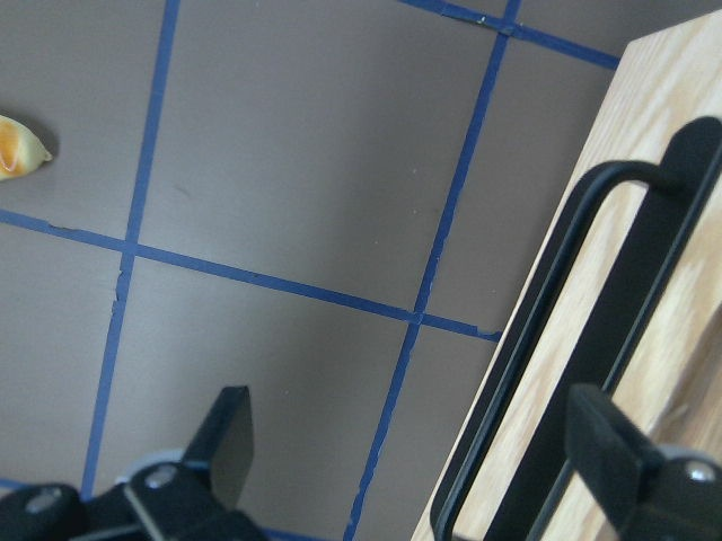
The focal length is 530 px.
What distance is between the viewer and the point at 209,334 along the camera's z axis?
43.8 cm

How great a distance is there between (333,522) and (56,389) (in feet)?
0.881

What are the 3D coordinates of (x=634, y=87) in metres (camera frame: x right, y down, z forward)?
(0.173, -0.119, 0.344)

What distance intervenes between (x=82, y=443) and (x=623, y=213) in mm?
458

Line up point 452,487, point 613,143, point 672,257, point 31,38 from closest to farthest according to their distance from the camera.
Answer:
point 672,257 → point 452,487 → point 613,143 → point 31,38

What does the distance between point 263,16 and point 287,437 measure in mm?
343

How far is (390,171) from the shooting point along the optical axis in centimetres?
41.6

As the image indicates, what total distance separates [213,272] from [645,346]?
12.54 inches

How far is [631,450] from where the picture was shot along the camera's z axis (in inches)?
4.32

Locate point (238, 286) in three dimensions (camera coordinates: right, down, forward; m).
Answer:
(-0.107, 0.015, 0.431)

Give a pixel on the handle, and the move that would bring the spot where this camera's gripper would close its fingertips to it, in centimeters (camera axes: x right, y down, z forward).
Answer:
(522,339), offset (4.4, -1.3, 3.4)

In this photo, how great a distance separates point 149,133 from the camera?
1.313 feet

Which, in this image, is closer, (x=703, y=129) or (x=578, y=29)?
(x=703, y=129)

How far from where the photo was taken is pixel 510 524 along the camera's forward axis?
0.681 feet

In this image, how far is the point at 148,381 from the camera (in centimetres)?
44.5

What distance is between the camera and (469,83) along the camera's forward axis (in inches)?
15.91

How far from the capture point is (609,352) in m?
0.190

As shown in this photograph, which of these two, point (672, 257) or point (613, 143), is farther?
point (613, 143)
